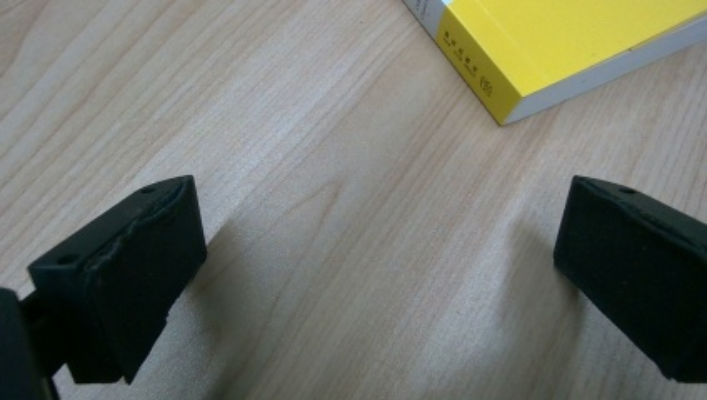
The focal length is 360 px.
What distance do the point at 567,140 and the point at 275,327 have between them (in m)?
0.101

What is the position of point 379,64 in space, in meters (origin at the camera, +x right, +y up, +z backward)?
(0.009, 0.046, -0.121)

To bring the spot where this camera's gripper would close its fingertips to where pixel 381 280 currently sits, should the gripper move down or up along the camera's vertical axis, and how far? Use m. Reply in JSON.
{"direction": "down", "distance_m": 0.019}

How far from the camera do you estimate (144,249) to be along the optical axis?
0.210 ft

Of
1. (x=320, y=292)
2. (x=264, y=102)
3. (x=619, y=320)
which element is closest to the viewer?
(x=619, y=320)

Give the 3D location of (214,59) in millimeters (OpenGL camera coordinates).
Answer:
(-47, 48, -121)

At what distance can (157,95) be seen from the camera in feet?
0.379

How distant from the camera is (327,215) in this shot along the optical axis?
0.334 feet

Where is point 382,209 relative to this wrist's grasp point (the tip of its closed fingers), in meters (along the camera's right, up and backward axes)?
(-0.002, -0.001, 0.009)

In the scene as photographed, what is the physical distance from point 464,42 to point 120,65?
11.2 cm

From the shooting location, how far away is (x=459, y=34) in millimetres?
111

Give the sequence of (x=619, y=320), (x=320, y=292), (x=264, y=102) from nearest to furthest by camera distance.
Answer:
(x=619, y=320), (x=320, y=292), (x=264, y=102)

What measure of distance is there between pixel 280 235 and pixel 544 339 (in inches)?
2.85

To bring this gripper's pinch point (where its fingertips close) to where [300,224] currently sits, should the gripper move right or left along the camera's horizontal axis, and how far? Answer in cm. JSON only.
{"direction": "left", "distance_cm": 2.5}

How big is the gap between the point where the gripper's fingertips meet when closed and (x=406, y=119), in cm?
2.8

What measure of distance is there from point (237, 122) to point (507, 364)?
101 mm

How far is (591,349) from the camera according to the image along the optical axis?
8.8 cm

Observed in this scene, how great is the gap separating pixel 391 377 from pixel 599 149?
0.296 feet

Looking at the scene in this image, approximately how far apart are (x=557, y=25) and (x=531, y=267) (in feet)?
0.238

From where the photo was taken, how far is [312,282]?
0.095 m

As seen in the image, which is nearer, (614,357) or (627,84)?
(614,357)

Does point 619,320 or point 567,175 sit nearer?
point 619,320

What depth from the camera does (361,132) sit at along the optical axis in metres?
0.112

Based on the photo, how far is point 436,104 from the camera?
0.116 metres

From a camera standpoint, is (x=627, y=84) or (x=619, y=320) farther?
(x=627, y=84)

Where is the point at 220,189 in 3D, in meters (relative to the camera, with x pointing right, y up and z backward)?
(-0.038, 0.003, -0.104)

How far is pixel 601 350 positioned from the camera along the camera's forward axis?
88 millimetres
